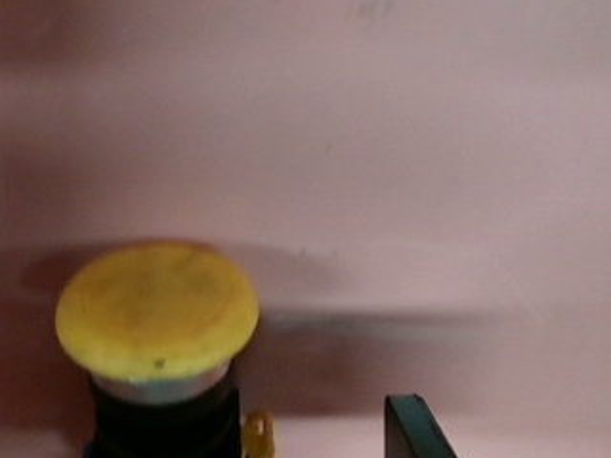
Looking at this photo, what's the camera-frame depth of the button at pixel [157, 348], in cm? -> 13.3 cm
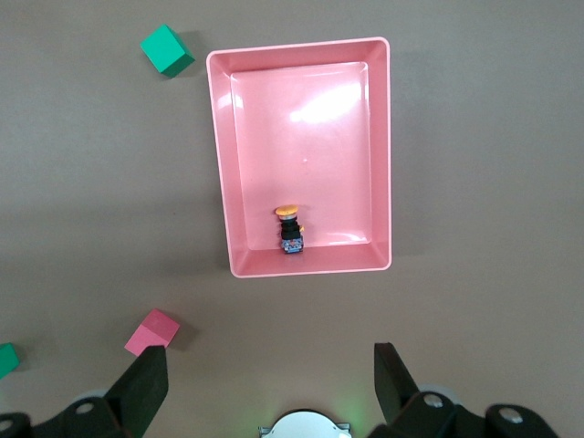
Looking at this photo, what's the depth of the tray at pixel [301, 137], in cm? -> 58.1 cm
